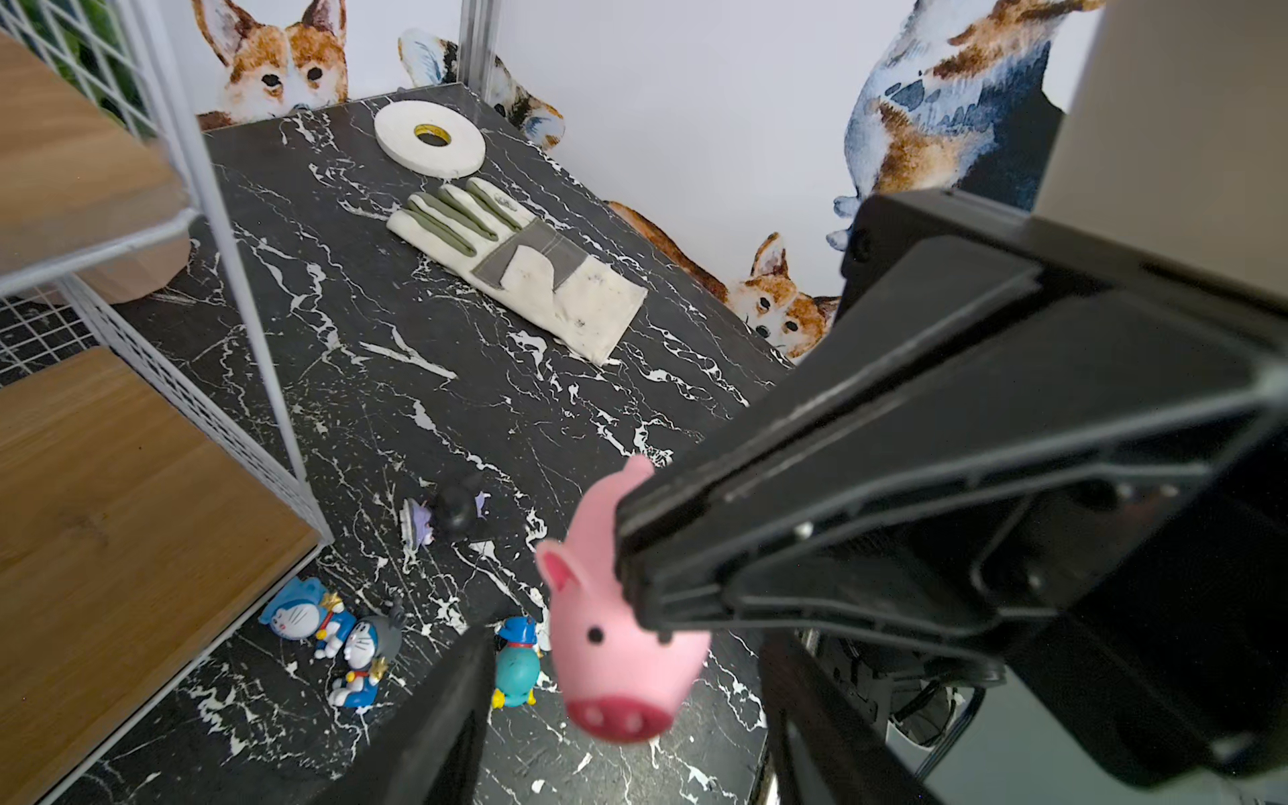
- Considering only the pink pig at [641, 700] and the white tape roll at [409, 119], is the white tape roll at [409, 119] in the foreground or the background?
- The background.
- Suppose scene points in front of the lens get negative z values. Which object's z is the minimum of the two, the pink pig at [641, 700] or the white-and-grey work glove at [471, 227]?
- The white-and-grey work glove.
- To line the pink pig at [641, 700] up horizontally with the white tape roll at [409, 119] in the image, which way should it not slide, left or right?
- Right.
- To slide the white tape roll at [409, 119] toward the pink pig at [641, 700], which way do I push it, right or left, from the camera's view?
- Right.
- Going from the top of the image toward the bottom, which do you get to later: the white-and-grey work glove at [471, 227] or the pink pig at [641, 700]?
- The pink pig.
